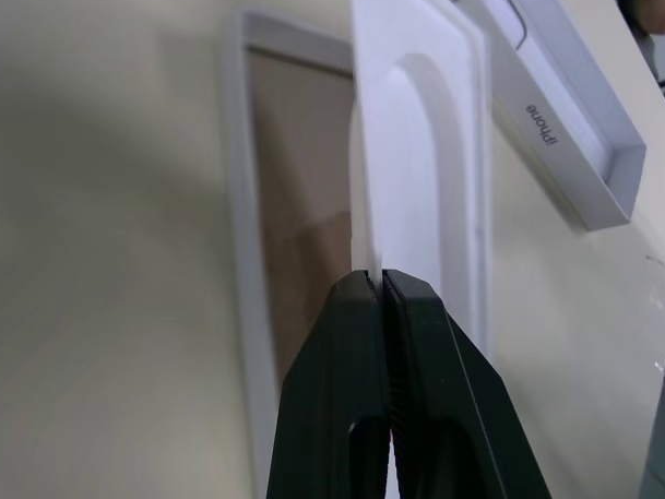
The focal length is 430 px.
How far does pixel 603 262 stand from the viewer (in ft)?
1.013

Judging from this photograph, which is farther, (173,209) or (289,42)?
(289,42)

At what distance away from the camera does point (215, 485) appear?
0.414 feet

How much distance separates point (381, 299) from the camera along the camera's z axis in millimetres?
87

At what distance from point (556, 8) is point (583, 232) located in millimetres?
160

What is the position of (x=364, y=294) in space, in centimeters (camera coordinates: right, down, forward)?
(0.6, 0.8, 8.1)

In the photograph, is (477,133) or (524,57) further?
(524,57)

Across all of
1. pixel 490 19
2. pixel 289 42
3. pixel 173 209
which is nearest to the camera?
pixel 173 209

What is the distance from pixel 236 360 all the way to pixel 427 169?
9.1 centimetres

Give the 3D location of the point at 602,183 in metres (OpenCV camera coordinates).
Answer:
(0.183, -0.044, 0.288)

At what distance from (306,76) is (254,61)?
0.072 feet

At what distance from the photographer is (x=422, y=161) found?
14.7cm

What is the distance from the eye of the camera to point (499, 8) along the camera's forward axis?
0.929 feet

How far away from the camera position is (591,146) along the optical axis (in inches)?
13.01

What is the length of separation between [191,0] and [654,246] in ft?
1.336

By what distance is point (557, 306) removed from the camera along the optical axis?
0.258 metres

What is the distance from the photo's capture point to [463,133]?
0.167 m

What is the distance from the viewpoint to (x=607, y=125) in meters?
0.343

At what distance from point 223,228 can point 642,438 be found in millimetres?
309

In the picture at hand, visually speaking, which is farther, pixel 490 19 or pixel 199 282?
pixel 490 19

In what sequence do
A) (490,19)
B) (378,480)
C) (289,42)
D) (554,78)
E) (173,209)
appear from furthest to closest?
(554,78) → (490,19) → (289,42) → (173,209) → (378,480)

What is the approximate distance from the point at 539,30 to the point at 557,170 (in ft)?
0.356

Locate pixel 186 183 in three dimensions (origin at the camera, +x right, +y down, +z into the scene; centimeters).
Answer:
(-4.7, -2.1, 13.8)
